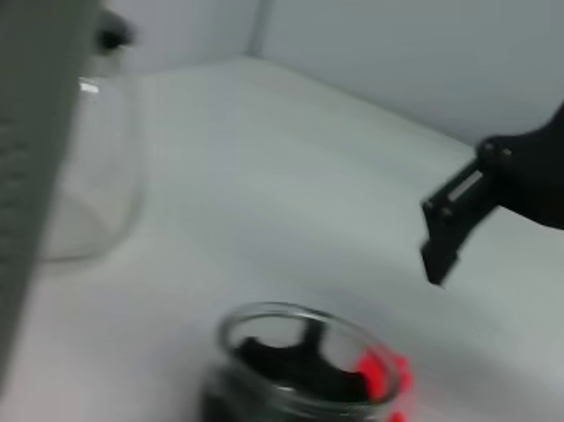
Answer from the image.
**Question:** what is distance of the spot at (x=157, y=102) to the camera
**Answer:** 79.1 centimeters

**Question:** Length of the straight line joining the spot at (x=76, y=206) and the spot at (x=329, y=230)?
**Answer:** 19.0 centimeters

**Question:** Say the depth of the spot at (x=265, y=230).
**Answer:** 62.3 centimeters

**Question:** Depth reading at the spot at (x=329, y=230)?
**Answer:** 65.1 centimeters

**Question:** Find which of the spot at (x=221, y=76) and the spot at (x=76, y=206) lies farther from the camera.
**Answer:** The spot at (x=221, y=76)

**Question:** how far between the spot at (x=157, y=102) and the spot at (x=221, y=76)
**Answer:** 13.2 centimeters

